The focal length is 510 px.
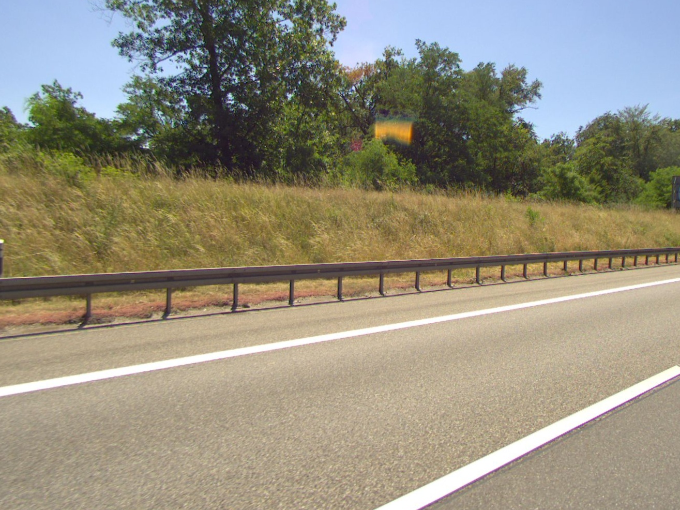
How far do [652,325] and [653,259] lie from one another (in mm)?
19205

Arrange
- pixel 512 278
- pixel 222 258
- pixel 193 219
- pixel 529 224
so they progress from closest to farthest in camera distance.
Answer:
pixel 222 258 → pixel 193 219 → pixel 512 278 → pixel 529 224

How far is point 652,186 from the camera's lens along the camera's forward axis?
218ft

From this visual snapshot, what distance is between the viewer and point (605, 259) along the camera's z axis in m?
22.2

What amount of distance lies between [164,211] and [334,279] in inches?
184

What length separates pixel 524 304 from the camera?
10911 mm

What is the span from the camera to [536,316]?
8.91 m

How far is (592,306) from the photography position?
33.0 ft

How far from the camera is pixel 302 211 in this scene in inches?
643

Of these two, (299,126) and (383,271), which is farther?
(299,126)

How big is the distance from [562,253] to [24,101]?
76.1 feet

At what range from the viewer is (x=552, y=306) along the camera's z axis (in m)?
10.2

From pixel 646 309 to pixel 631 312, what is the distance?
0.41m

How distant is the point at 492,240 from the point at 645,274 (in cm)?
521

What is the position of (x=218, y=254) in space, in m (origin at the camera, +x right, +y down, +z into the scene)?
(-2.95, -0.02, 12.58)

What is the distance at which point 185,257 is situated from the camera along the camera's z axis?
11872 mm

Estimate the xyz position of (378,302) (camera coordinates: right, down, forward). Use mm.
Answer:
(830, 962, 10890)

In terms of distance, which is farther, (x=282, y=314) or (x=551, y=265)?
(x=551, y=265)

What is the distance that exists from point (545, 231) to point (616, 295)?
10.2m

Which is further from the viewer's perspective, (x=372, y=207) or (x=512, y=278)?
(x=372, y=207)

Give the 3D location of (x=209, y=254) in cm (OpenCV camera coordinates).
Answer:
(-315, -2, 1249)

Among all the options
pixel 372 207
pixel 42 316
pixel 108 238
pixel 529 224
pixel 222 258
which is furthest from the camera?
pixel 529 224

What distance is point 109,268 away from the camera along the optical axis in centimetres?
1071
